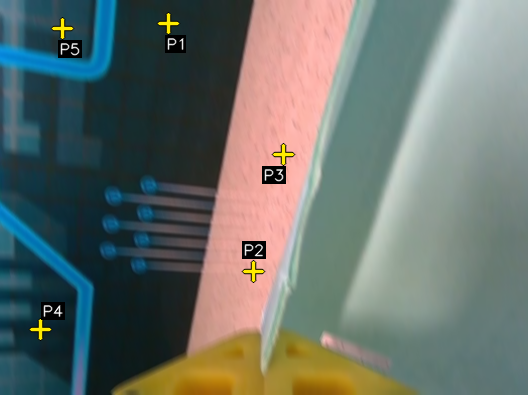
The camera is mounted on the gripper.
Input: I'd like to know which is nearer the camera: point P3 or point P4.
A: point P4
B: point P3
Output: B
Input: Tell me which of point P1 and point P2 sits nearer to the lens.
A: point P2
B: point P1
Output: A
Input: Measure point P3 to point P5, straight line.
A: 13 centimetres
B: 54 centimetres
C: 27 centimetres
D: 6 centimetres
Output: C
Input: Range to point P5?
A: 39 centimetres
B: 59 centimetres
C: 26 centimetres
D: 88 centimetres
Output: A
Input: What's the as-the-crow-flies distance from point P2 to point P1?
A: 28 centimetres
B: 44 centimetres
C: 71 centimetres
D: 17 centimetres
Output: A
